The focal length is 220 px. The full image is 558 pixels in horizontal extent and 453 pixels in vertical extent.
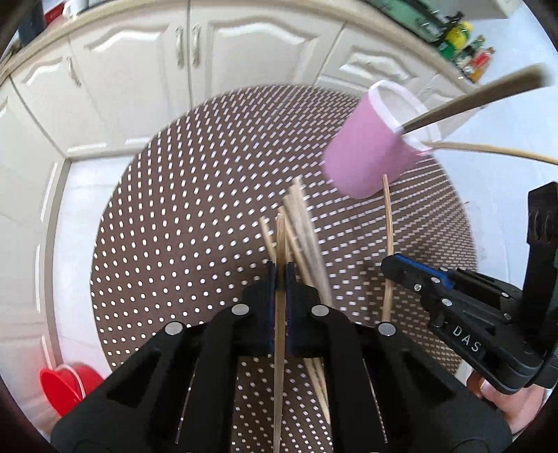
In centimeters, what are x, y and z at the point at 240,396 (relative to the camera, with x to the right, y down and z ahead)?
(-3.6, 16.5, 14.1)

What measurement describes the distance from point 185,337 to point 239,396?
5.77 inches

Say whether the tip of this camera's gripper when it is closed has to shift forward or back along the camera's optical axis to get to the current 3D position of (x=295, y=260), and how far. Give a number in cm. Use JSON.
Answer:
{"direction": "forward", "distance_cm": 6.2}

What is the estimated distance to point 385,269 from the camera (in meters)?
0.150

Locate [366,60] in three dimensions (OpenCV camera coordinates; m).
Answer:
(0.268, -0.480, 0.499)

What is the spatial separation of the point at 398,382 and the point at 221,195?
0.644 ft

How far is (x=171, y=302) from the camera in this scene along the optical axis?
15.8 centimetres

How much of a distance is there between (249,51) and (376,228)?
1.862 feet

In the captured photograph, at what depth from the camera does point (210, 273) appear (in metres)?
0.175

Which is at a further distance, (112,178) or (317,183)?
(112,178)

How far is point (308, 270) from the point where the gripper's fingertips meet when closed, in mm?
72

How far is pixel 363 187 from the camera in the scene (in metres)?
0.213

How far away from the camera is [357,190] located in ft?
0.722

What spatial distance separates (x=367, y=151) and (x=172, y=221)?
18.5 centimetres

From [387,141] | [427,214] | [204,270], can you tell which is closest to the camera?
[387,141]

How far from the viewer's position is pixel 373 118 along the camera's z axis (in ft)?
0.481

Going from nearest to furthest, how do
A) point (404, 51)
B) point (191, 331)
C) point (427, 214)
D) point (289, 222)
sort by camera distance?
point (191, 331) → point (289, 222) → point (427, 214) → point (404, 51)

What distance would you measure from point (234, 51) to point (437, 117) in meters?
0.591

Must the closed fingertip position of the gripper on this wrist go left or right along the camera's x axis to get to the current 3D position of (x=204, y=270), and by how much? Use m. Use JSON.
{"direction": "left", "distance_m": 0.065}

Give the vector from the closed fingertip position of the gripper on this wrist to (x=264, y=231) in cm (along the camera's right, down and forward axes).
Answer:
(-1.4, -2.0, 6.6)

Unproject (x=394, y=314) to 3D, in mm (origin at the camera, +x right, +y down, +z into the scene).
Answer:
(130, 113, 200)

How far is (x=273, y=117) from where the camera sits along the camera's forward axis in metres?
0.245

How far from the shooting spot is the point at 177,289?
16.4 cm

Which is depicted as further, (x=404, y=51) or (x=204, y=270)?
(x=404, y=51)

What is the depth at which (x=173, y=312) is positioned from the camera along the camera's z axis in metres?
0.155
